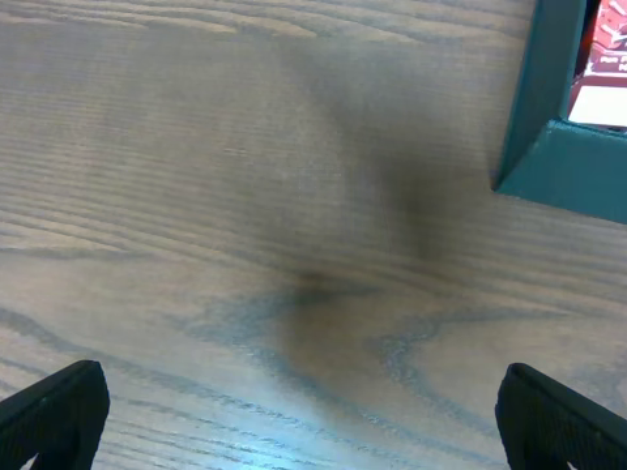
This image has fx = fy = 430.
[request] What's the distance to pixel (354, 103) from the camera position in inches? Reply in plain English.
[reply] 11.5 inches.
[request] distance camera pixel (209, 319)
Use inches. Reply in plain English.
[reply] Maybe 10.0 inches.
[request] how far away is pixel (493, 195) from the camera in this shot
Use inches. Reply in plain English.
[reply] That's 10.4 inches.
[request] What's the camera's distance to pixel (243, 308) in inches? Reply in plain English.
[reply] I'd say 10.0 inches.
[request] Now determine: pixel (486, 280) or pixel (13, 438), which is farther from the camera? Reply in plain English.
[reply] Pixel (486, 280) is more distant.
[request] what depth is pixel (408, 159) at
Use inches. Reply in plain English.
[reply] Around 10.8 inches.
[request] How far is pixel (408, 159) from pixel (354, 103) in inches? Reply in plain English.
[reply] About 2.2 inches apart.
